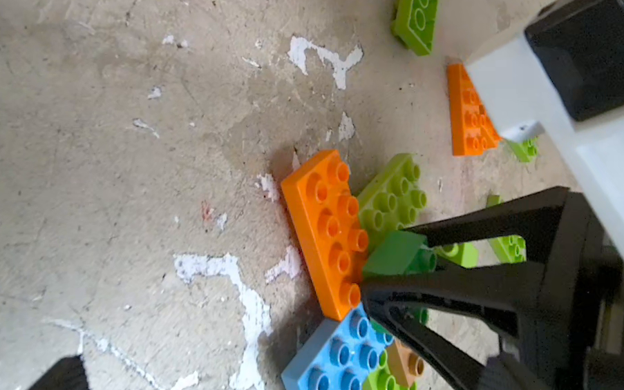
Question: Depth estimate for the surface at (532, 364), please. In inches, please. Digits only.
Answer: 6.0

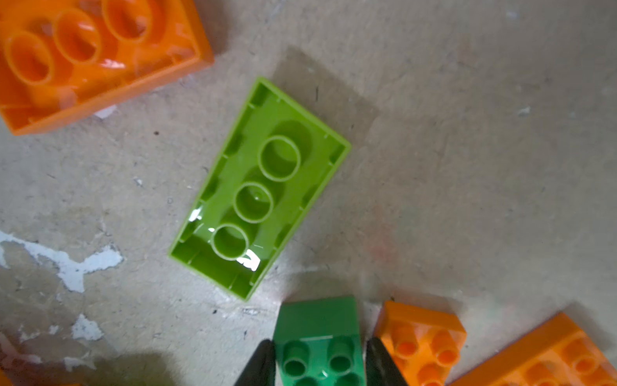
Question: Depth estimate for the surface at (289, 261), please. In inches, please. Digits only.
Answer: 4.1

